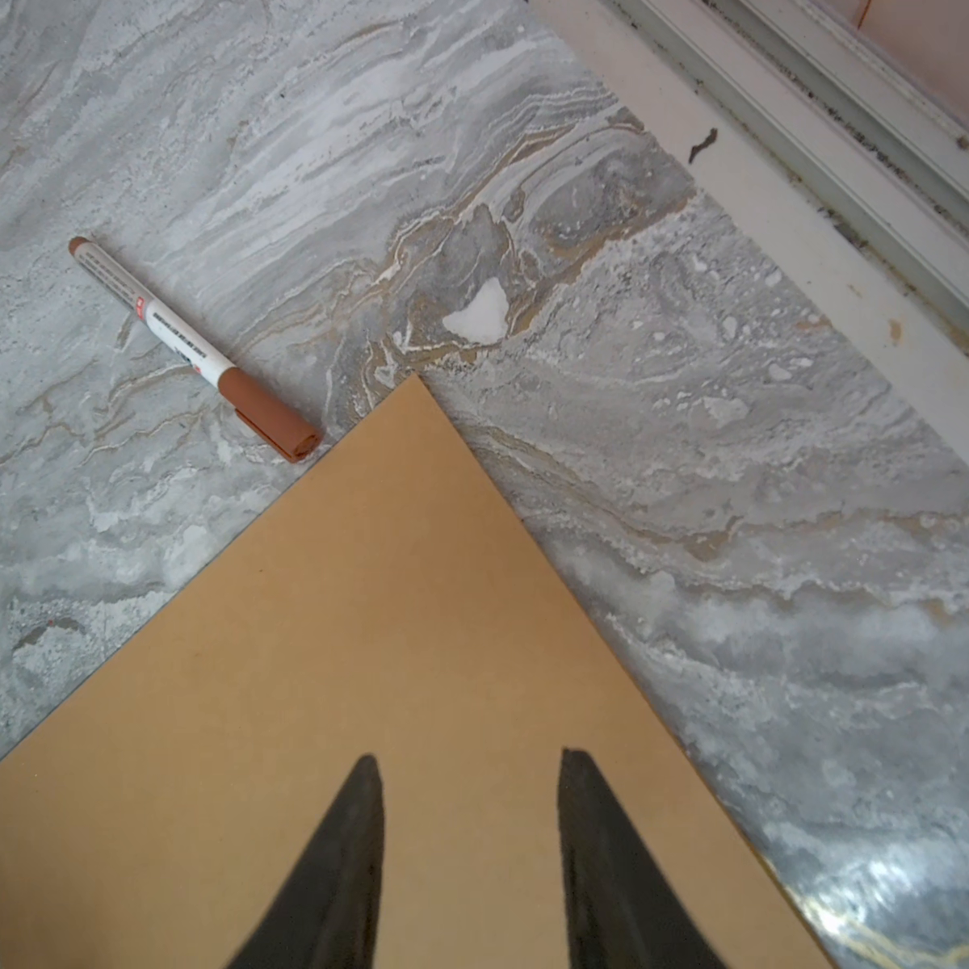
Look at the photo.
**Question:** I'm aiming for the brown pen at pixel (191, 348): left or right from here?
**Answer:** Left.

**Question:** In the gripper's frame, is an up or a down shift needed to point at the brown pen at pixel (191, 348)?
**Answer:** Up.

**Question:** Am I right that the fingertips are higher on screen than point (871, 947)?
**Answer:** Yes.

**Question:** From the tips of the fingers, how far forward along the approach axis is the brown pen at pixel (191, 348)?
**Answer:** 0.13 m.

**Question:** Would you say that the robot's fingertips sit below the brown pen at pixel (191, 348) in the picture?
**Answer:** Yes.

